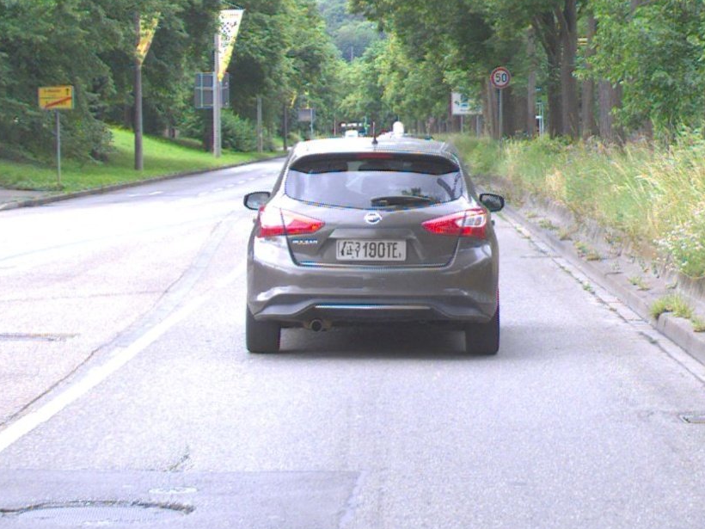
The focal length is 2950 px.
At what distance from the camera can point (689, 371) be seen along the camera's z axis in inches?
761

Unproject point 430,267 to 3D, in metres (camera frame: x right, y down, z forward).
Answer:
(0.51, 0.02, 19.45)

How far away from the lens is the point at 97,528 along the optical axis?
11.5 meters

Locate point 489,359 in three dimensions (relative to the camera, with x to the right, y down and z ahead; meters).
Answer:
(0.94, 0.65, 20.25)

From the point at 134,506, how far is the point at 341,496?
0.88m

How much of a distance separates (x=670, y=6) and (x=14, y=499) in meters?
44.6

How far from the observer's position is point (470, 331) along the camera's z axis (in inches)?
793

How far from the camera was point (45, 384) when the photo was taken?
1808cm

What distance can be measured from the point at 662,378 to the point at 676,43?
97.5ft

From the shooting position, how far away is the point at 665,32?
47.5 m

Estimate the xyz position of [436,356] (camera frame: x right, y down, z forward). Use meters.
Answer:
(0.59, 0.64, 20.70)

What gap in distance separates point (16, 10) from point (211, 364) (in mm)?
58358

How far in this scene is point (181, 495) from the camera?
12508 mm

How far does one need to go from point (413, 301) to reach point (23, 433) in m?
4.78

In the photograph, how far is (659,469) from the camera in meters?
13.7

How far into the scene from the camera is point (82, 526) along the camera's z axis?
1172 centimetres

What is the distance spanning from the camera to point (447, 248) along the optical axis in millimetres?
19510
